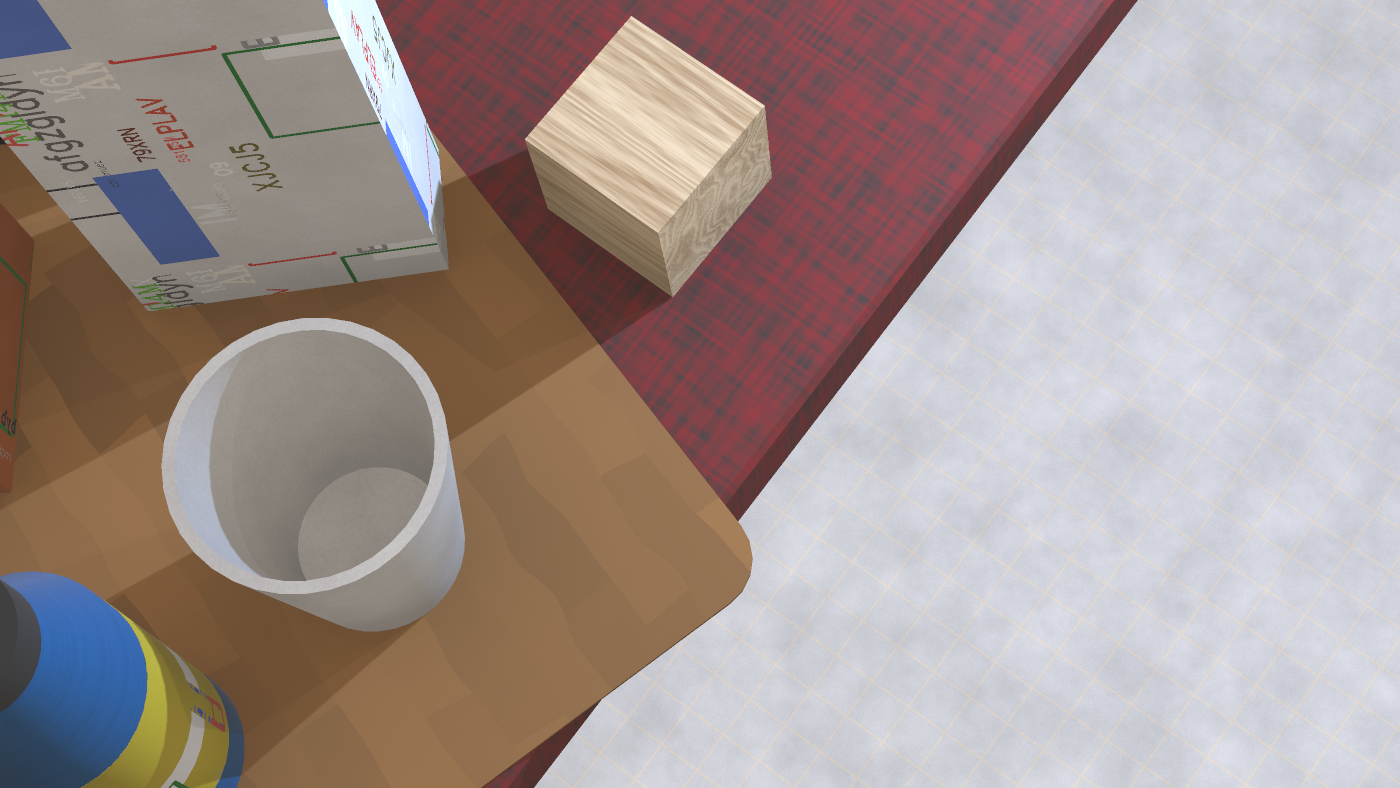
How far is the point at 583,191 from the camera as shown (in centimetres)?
56.5

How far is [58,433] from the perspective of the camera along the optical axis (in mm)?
591

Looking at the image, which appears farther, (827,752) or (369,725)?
(827,752)

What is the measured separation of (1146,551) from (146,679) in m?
1.07

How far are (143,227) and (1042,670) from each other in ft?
3.25

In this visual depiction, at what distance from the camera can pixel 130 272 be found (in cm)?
57.4

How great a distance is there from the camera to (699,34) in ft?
2.02

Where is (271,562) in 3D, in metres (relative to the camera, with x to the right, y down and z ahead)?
(-0.105, 0.041, 0.545)

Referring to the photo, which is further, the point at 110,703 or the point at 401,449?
the point at 401,449

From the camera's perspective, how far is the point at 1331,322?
150.9cm

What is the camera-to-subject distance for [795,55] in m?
0.61

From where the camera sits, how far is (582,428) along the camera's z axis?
580 mm

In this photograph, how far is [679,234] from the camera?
565 mm

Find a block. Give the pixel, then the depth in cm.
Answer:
(651, 155), 55.8 cm

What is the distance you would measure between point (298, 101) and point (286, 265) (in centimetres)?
9.1

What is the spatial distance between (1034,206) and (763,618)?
35.0 centimetres

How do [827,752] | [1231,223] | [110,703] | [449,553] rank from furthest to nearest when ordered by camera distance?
[1231,223], [827,752], [449,553], [110,703]

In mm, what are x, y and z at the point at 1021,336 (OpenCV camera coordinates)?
(221, -39, 1522)
